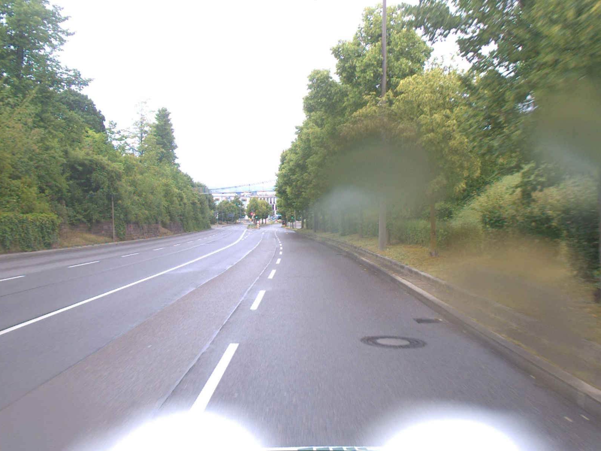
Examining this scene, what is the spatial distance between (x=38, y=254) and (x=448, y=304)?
19692mm

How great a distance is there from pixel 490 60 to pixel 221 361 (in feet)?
15.9

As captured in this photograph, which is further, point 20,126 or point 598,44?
point 20,126

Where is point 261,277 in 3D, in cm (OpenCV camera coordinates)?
(-109, 139, 1709)

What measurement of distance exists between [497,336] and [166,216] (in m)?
57.9

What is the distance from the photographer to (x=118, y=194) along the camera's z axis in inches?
1550

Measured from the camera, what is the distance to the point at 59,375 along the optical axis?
20.0 feet

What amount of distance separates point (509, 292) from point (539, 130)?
3.89 meters

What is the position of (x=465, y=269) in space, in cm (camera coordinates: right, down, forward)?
(389, 99, 1419)

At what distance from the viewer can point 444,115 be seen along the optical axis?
52.9 feet

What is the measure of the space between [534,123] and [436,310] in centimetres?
471

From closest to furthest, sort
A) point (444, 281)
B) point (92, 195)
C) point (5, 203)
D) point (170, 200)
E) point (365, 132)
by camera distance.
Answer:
point (444, 281) < point (365, 132) < point (5, 203) < point (92, 195) < point (170, 200)

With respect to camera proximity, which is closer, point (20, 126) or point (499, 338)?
point (499, 338)

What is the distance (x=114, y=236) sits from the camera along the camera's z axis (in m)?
38.5

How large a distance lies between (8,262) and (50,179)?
13077mm

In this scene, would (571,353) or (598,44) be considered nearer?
(598,44)

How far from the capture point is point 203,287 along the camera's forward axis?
14155mm

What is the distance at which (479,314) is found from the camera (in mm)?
9302

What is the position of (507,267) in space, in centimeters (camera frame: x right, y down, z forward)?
(450, 87, 1312)

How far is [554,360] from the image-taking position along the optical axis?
617 cm

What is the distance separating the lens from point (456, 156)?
15.7 metres

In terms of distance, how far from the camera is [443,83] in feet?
54.0

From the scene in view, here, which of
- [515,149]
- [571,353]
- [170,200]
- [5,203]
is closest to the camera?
[571,353]
